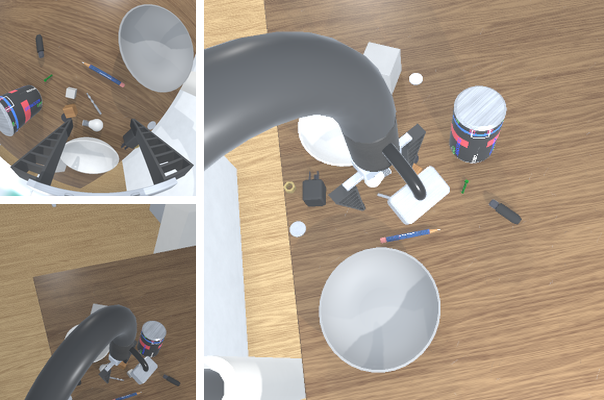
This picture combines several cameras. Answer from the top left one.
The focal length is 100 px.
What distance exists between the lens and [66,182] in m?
0.355

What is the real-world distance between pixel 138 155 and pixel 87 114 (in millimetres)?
665

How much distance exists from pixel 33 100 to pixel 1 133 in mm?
385

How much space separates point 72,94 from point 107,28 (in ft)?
0.477

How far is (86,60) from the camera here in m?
0.175

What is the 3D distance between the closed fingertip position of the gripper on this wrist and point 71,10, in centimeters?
22.4

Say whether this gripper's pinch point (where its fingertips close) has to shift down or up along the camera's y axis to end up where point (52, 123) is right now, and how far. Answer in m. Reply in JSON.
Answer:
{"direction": "down", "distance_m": 0.032}

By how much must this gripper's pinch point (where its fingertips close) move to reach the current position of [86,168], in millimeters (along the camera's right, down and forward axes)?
(-42, 179, 117)

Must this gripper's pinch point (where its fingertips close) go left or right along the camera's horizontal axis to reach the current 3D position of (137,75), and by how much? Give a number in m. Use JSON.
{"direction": "right", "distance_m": 0.063}

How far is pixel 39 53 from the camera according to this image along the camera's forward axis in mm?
159

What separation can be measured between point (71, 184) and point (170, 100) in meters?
0.580

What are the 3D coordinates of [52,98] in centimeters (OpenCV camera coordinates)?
(-10.3, 0.1, 20.3)

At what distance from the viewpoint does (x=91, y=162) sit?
25.0 centimetres

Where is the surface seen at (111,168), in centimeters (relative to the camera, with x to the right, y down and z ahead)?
(3.5, 19.2, 21.4)

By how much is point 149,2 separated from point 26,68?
1.075ft

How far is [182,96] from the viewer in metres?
0.482

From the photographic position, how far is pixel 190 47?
0.113 metres

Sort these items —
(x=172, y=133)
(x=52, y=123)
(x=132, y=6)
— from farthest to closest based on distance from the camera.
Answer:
(x=172, y=133) → (x=52, y=123) → (x=132, y=6)

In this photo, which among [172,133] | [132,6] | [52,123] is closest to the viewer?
[132,6]

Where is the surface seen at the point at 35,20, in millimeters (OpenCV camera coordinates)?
(-148, -181, 144)

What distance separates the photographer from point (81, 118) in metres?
0.216

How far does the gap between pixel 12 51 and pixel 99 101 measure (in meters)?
0.270

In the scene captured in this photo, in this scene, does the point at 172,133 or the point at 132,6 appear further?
the point at 172,133

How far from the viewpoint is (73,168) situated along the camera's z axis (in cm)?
22.4

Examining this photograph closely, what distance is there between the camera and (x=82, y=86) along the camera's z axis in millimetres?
192
